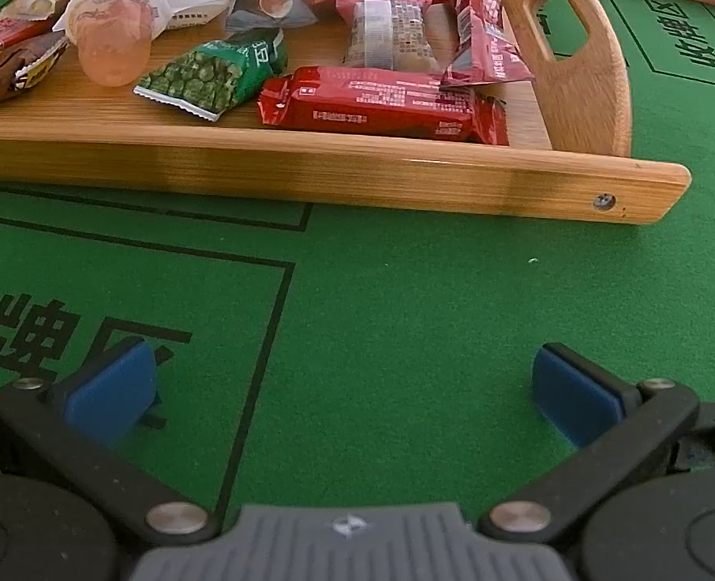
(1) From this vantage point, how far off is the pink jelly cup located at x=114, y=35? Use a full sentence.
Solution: From where the picture was taken, the pink jelly cup located at x=114, y=35 is about 8.6 in away.
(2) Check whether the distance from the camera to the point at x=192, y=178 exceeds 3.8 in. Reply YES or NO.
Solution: YES
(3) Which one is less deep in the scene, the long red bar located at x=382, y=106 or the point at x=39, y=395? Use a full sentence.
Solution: Of the long red bar located at x=382, y=106 and the point at x=39, y=395, the lower depth value goes to the point at x=39, y=395.
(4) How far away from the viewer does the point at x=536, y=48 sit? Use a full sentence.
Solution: The point at x=536, y=48 appears at a camera distance of 10.2 in.
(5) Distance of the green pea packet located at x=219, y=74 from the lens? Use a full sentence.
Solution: From the viewpoint of this photo, the green pea packet located at x=219, y=74 is 8.2 in away.
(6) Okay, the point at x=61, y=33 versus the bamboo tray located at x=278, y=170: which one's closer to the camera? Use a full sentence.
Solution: Between the point at x=61, y=33 and the bamboo tray located at x=278, y=170, the one more in the foreground is the bamboo tray located at x=278, y=170.
